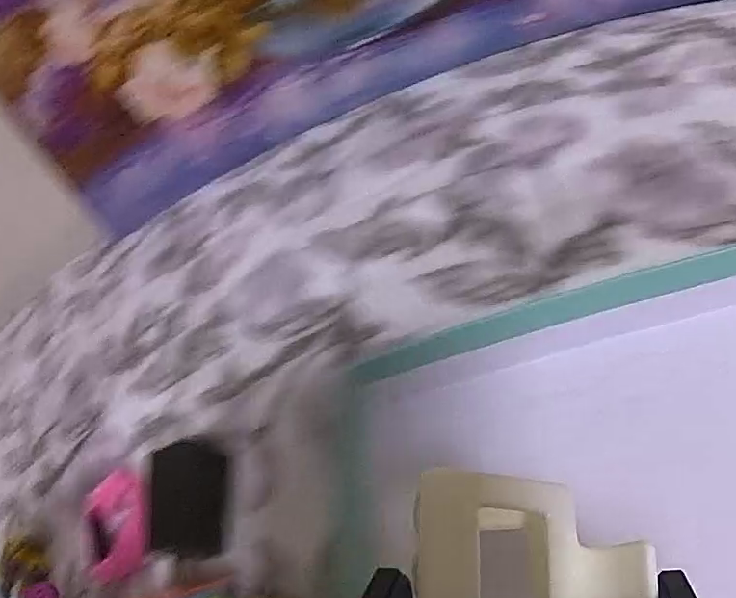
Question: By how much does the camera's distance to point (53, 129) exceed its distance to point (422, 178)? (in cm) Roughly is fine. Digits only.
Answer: 12

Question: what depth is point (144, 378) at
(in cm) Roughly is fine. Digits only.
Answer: 36

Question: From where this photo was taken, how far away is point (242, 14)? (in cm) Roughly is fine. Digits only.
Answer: 39

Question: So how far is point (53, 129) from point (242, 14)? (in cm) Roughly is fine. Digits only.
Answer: 20

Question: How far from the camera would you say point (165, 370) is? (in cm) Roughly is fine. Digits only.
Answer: 35

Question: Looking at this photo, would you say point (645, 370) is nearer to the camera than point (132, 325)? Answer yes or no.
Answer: Yes

